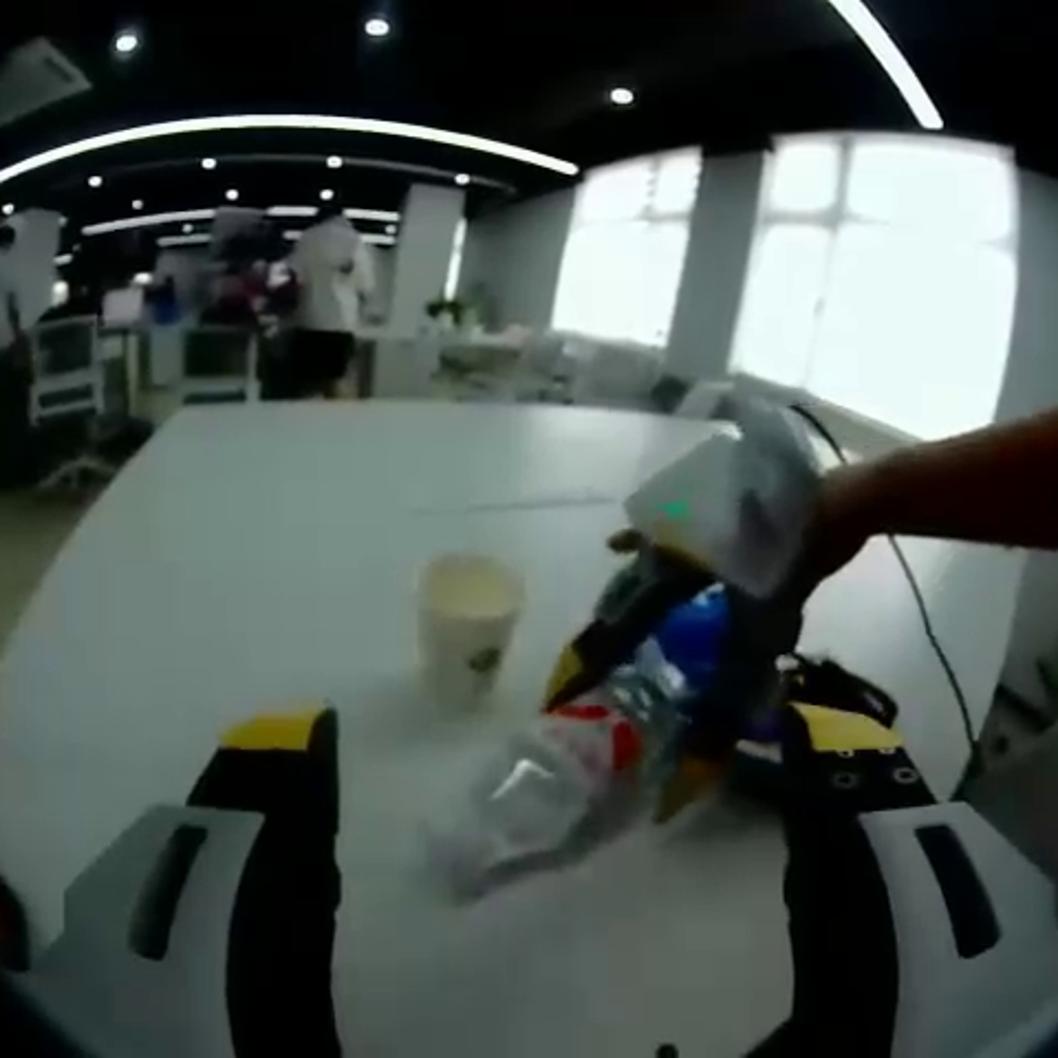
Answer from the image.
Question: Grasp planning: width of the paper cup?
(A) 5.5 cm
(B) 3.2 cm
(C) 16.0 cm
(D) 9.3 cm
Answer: (A) 5.5 cm

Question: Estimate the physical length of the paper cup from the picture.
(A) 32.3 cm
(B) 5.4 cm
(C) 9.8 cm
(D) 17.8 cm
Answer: (C) 9.8 cm

